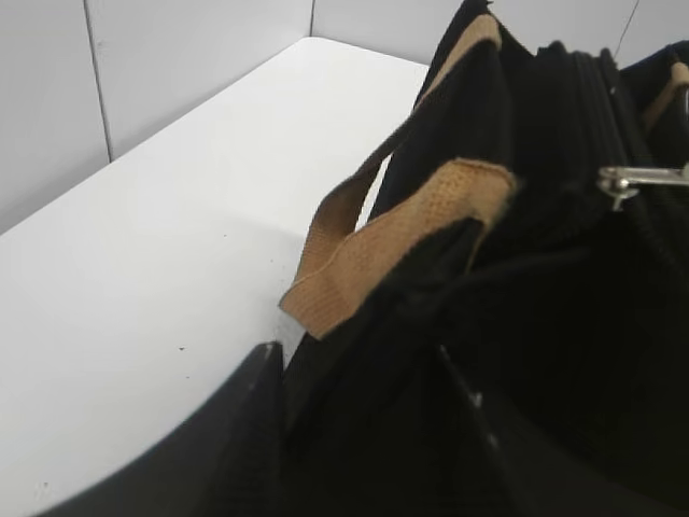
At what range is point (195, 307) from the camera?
1.145 ft

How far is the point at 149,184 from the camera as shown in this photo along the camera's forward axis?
43.9 cm

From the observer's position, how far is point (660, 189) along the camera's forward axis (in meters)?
0.130

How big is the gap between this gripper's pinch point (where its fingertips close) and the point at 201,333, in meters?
0.235

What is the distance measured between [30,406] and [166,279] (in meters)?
0.112

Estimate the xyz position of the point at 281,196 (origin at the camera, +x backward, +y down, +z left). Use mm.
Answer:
(-459, -40, 57)

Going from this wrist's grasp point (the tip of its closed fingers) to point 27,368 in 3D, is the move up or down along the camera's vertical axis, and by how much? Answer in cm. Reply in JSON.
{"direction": "down", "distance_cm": 3.7}

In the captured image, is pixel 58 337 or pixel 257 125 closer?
pixel 58 337

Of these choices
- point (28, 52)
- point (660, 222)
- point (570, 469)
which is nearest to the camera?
point (570, 469)

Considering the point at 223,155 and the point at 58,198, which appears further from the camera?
the point at 223,155

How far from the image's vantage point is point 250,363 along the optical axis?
10.4cm

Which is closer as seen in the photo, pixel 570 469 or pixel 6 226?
pixel 570 469

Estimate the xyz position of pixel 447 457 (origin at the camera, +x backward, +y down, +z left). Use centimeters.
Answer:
(-9.9, 4.0, -1.9)

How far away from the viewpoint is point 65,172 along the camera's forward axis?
0.434 meters

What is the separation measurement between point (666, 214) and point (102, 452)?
266mm

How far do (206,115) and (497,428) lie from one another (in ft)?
1.671

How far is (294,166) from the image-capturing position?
1.637ft

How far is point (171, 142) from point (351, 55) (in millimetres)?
335

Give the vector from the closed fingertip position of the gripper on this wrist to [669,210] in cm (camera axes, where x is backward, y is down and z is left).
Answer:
(-0.6, -4.0, -7.4)

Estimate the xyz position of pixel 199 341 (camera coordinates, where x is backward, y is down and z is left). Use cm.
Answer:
(-32.8, 6.1, 9.2)

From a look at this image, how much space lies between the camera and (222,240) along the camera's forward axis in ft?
1.322

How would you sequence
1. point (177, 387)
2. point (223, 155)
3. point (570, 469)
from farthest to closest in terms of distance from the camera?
point (223, 155)
point (177, 387)
point (570, 469)

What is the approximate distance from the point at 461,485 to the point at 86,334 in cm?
28.9

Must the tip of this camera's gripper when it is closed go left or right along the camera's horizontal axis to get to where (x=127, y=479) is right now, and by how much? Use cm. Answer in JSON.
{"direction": "left", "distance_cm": 3.0}

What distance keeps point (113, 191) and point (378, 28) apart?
1.584 ft

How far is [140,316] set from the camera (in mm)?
336

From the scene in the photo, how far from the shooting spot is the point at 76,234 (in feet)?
1.248
